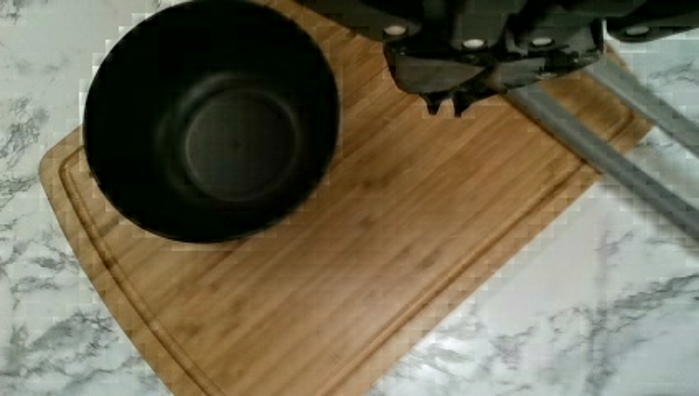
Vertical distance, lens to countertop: 392 mm
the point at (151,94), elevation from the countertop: 50 mm
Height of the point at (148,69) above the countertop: 62 mm
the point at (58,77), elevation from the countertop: 0 mm
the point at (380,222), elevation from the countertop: 17 mm
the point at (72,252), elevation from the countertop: 0 mm
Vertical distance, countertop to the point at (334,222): 18 mm
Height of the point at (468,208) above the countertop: 16 mm
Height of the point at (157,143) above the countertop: 35 mm
